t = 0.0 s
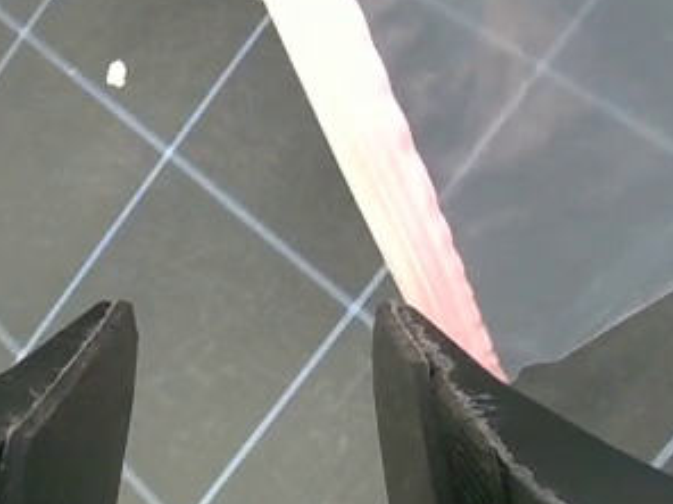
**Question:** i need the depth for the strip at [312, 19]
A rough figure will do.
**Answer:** Estimated at 6 inches.

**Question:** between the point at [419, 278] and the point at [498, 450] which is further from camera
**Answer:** The point at [419, 278] is the more distant one.

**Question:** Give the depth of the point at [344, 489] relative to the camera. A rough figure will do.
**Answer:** It's roughly 13 inches from the lens.

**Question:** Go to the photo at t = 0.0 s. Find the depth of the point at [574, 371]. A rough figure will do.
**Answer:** The point at [574, 371] sits about 12 inches away.

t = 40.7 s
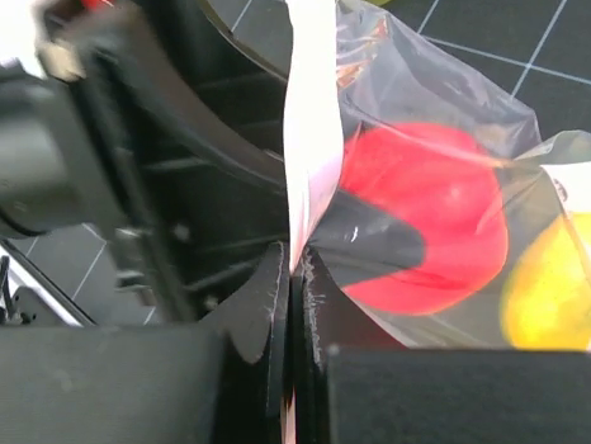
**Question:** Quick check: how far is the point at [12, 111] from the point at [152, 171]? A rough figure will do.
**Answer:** 2 inches

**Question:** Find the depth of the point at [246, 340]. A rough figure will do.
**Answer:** Maybe 3 inches.

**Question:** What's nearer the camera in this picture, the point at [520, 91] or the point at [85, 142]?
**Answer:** Going with the point at [85, 142].

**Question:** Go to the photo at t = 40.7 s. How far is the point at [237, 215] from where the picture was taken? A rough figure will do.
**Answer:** It's about 6 inches away.

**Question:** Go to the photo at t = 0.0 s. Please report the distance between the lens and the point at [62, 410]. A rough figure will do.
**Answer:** The point at [62, 410] sits about 4 inches away.

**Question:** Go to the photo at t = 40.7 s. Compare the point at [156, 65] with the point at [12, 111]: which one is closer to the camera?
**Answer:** The point at [156, 65].

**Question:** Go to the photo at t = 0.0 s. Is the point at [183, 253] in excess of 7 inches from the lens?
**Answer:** yes

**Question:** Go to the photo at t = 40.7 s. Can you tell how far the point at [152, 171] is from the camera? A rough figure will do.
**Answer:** Around 5 inches.

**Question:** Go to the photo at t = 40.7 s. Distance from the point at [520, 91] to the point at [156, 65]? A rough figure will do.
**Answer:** It's about 14 inches.

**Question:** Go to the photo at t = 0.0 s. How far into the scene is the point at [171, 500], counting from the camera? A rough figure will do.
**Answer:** The camera is 13 inches from the point at [171, 500].

